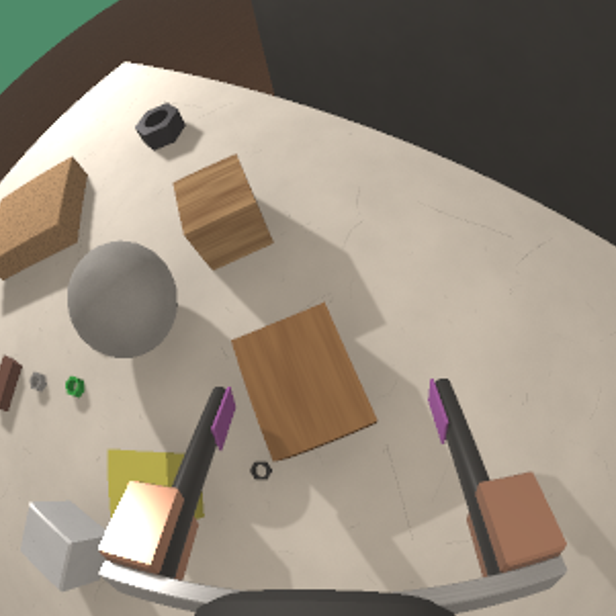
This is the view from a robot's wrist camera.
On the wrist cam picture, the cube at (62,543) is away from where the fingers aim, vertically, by 2.8 inches down.
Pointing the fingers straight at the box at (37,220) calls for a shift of 9.7 inches to the left and 2.5 inches up.
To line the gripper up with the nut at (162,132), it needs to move 5.8 inches to the left.
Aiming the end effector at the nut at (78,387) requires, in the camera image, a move down.
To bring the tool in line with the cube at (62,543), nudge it left.
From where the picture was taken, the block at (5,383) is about 7.1 inches away.
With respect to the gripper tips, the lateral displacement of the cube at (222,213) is 2.3 inches to the left.
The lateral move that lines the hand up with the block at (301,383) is 0.5 inches to the left.
